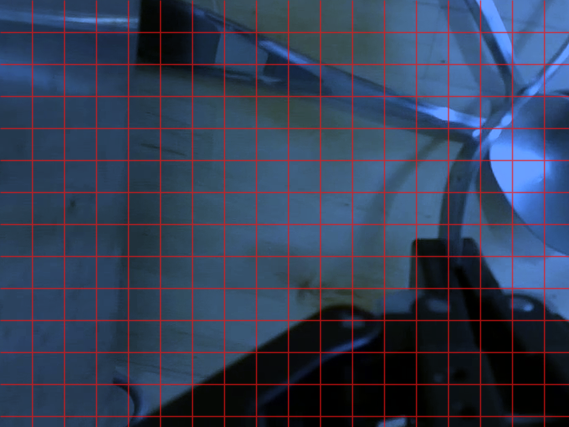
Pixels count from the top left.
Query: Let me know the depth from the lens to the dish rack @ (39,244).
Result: 13.4 centimetres
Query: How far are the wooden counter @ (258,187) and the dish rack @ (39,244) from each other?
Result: 10.2 centimetres
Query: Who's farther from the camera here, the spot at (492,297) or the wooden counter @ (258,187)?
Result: The wooden counter @ (258,187)
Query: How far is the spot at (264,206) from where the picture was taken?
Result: 22.7 centimetres
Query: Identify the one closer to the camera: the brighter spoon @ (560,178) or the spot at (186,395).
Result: The spot at (186,395)
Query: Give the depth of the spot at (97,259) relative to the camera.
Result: 16.5 centimetres
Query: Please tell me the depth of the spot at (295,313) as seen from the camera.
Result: 24.1 centimetres
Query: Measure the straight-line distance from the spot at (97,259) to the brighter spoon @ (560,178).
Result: 13.8 centimetres
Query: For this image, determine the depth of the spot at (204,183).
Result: 22.9 centimetres
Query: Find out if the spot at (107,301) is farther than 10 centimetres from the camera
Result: Yes
